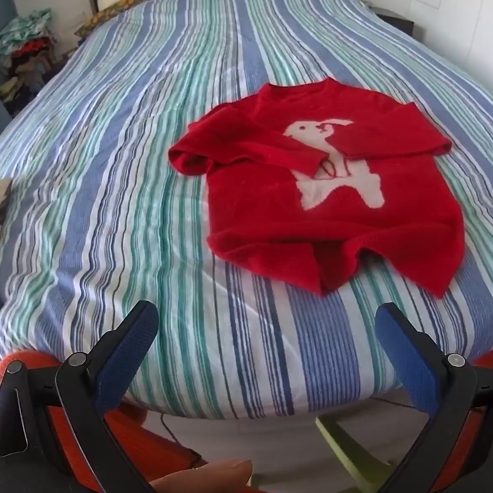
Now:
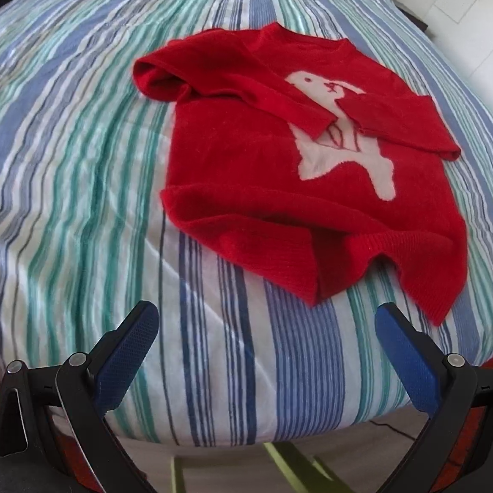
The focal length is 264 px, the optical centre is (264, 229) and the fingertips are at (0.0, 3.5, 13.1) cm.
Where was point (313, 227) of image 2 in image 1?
[314, 241]
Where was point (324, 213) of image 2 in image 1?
[319, 230]
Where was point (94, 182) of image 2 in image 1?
[160, 241]
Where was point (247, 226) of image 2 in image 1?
[266, 249]
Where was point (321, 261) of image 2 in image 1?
[322, 263]
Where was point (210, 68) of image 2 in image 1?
[225, 142]
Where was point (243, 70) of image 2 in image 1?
[249, 137]
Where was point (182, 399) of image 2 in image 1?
[235, 373]
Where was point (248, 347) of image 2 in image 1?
[277, 329]
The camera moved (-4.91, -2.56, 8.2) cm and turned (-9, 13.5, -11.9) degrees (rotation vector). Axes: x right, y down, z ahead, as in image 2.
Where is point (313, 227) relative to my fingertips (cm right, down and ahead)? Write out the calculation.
Same point in image 1: (314, 241)
Lens distortion: small
Corrected for the turn = (314, 241) rotated by (9, -13.5, 11.9) degrees = (252, 203)
Disparity in x = 252 - 313 = -61 px
Pixels from centre = 252 - 264 = -12 px
Depth = (focal length * move right - pixels from centre * move ahead) / disparity = (264 * (-4.91) - (-12) * 8.2) / (-61) = (-1296.24 - (-98.4)) / (-61) = -1197.84 / (-61) = 19.6 cm
Right of the camera = (x - centre x) * depth / focal length = (313 - 264) * 19.6 / 264 = 3.6 cm
Down from the camera = (y - centre y) * depth / focal length = (227 - 229) * 19.6 / 264 = -0.1 cm
Offset = (right, down, depth) - fingertips = (3.6, -0.1, 19.6) - (0.0, 3.5, 13.1) = (3.6, -3.6, 6.5) cm
Would the fingertips close on that exact spot? no
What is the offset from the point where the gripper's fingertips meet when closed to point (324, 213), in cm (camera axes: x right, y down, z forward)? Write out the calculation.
Same point in image 1: (319, 230)
Lens distortion: small
Corrected for the turn = (319, 230) rotated by (9, -13.5, 11.9) degrees = (259, 194)
Disparity in x = 259 - 324 = -65 px
Pixels from centre = 259 - 264 = -5 px
Depth = (focal length * move right - pixels from centre * move ahead) / disparity = (264 * (-4.91) - (-5) * 8.2) / (-65) = (-1296.24 - (-41)) / (-65) = -1255.24 / (-65) = 19.3 cm
Right of the camera = (x - centre x) * depth / focal length = (324 - 264) * 19.3 / 264 = 4.4 cm
Down from the camera = (y - centre y) * depth / focal length = (213 - 229) * 19.3 / 264 = -1.2 cm
Offset = (right, down, depth) - fingertips = (4.4, -1.2, 19.3) - (0.0, 3.5, 13.1) = (4.4, -4.7, 6.2) cm
Would the fingertips close on that exact spot? no
